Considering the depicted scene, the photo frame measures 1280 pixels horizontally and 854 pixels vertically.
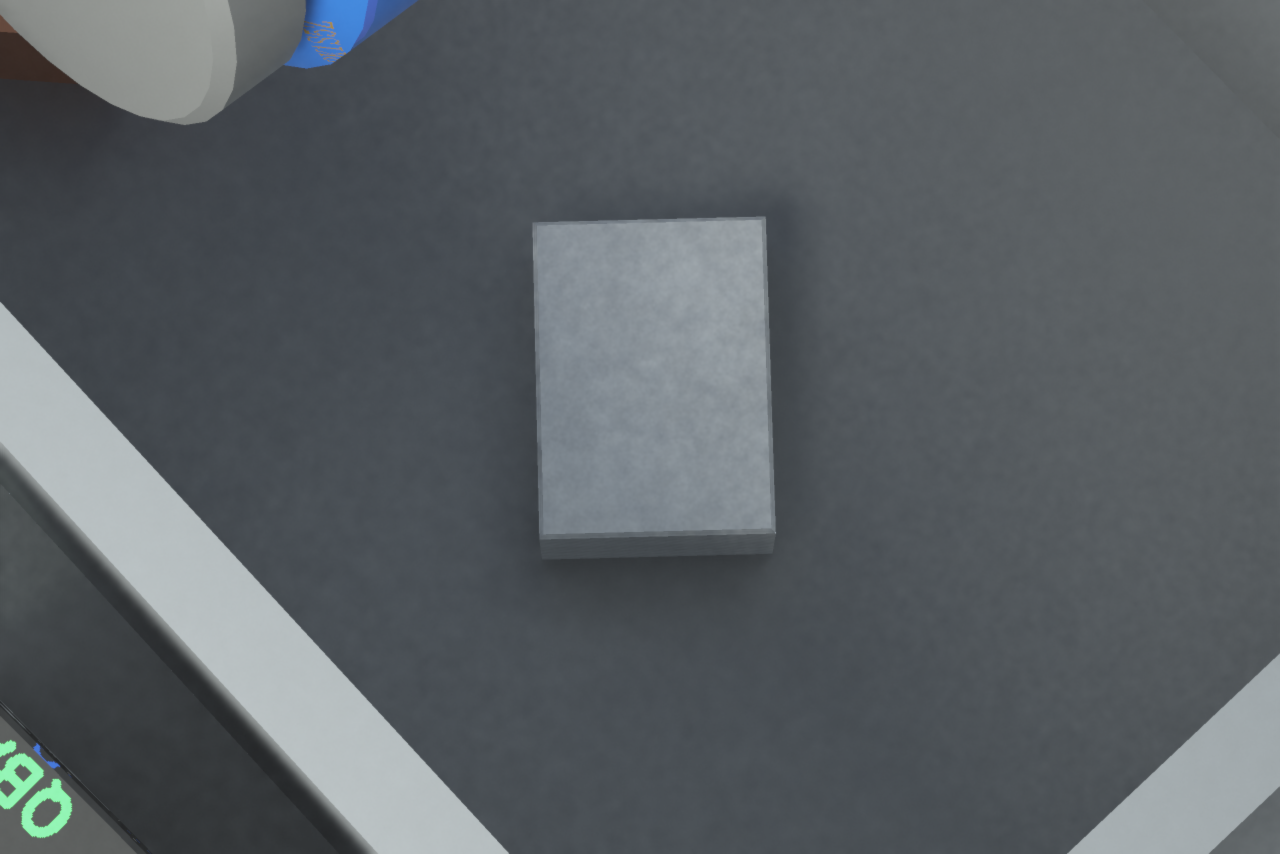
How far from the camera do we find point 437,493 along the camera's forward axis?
0.731m

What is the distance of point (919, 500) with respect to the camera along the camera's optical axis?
2.399 feet

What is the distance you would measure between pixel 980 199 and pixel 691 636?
0.085 m

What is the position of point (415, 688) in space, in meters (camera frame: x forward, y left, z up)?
(0.725, 0.035, -0.041)

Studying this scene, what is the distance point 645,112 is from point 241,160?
6.6 centimetres

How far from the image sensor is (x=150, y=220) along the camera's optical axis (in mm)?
740

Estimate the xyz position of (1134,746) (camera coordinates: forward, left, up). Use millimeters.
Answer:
(724, -78, -50)

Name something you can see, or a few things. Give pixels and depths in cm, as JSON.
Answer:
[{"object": "block", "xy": [653, 388], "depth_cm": 71.4}]

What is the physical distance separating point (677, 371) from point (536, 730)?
0.061 metres

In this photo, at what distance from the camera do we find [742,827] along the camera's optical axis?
721mm

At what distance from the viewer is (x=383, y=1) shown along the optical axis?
558 millimetres

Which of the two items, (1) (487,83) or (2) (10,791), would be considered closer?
(2) (10,791)

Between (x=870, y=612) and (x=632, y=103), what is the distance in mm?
91

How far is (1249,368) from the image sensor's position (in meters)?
0.735

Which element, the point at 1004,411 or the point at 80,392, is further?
the point at 1004,411

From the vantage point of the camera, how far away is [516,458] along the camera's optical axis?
0.733m

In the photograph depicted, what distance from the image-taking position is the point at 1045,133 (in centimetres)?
74.3
